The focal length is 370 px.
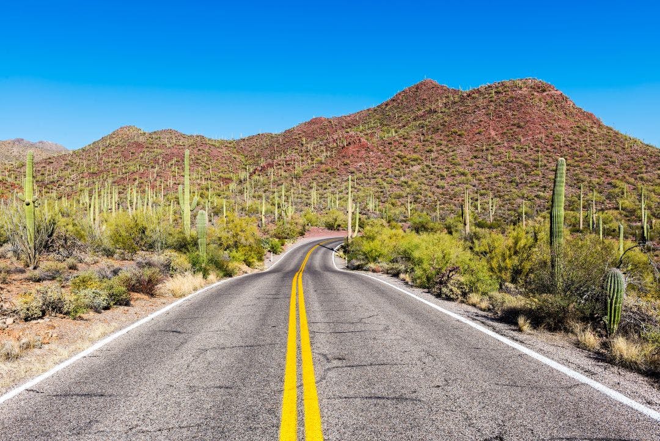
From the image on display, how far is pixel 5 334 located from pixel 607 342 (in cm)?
991

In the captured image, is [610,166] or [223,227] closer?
[223,227]

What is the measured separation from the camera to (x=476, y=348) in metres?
5.36

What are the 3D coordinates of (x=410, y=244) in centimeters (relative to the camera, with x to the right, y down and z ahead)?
(416, 126, 1919)

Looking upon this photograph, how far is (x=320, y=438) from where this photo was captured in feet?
9.57

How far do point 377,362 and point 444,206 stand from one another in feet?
169

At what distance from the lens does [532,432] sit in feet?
9.82

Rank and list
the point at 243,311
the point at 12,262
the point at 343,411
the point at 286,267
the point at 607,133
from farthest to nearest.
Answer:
the point at 607,133
the point at 286,267
the point at 12,262
the point at 243,311
the point at 343,411

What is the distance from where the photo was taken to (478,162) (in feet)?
217

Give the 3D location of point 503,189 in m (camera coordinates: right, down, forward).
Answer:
(25.34, -4.56, 54.25)

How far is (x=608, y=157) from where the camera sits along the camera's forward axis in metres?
57.4

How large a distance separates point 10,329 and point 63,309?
1221 mm

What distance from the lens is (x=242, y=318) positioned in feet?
24.5

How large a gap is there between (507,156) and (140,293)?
66435 millimetres

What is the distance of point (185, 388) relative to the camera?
3.97 m

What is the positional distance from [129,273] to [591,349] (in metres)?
11.9

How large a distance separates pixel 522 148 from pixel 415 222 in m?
36.5

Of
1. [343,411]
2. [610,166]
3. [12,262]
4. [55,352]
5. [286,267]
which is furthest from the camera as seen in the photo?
[610,166]

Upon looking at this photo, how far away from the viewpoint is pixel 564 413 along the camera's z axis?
3.33 metres

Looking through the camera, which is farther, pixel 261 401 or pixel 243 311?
pixel 243 311

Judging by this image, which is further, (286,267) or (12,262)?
(286,267)

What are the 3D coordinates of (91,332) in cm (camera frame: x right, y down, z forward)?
(-426, 200, 664)

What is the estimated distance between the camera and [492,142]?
71062mm
